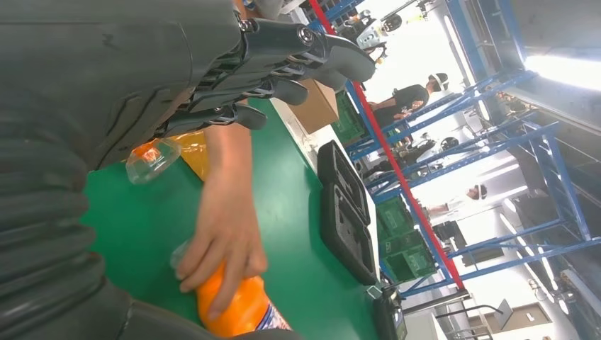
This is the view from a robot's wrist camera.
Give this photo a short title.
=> Robot Hand Over a Green Workbench
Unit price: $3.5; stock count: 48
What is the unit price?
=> $3.5
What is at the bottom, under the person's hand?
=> It is an orange bottle.
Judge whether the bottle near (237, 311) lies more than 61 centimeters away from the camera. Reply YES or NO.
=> NO
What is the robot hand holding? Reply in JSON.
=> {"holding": null}
